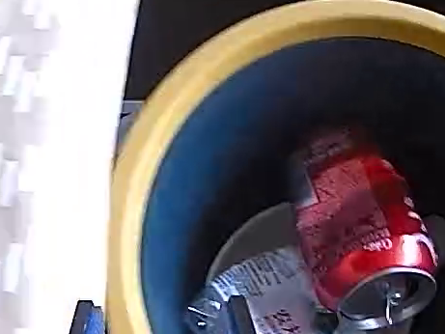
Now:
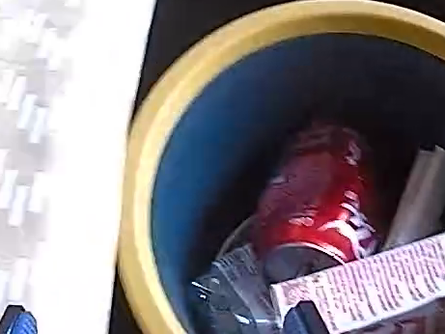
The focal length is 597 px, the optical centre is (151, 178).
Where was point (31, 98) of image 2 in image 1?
out of view
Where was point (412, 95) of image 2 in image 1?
[429, 103]
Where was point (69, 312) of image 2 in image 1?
out of view
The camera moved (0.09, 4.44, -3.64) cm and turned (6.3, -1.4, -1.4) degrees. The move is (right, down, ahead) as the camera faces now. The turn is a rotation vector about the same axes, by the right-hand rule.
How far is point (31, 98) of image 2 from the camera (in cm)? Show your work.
Same point in image 1: out of view, so can't triangulate
Depth by eye ~ 24.5 cm
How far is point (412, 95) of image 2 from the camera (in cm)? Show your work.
Same point in image 1: (429, 103)
Lens distortion: too large to triangulate
Depth by eye ~ 32.0 cm
